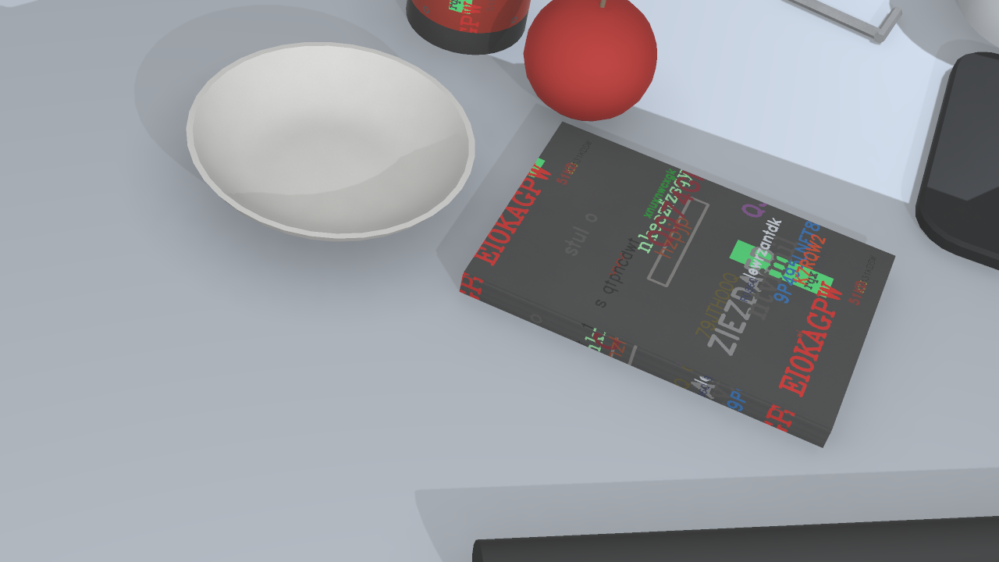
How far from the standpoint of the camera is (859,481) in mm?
675

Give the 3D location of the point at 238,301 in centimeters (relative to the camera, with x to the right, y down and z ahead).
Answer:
(-11.7, 0.9, 69.3)

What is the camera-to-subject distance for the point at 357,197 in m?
0.742

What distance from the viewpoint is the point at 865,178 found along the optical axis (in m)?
0.812

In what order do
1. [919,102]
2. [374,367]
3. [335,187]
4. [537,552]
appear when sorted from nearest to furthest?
[537,552], [374,367], [335,187], [919,102]

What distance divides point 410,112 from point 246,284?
0.134 m

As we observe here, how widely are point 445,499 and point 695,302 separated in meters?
0.159

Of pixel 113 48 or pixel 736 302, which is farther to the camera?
pixel 113 48

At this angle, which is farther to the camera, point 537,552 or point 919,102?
point 919,102

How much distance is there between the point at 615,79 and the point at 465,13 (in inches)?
3.77

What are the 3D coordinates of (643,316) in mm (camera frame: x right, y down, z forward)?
(65, 16, 705)

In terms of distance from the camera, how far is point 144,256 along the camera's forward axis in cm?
70.2

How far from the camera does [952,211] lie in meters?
0.789

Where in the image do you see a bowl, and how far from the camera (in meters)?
(330, 140), 0.765 meters

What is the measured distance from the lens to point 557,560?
596 millimetres

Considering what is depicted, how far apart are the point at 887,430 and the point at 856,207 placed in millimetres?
144

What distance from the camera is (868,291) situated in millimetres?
737

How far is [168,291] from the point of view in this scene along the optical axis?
69.1 cm
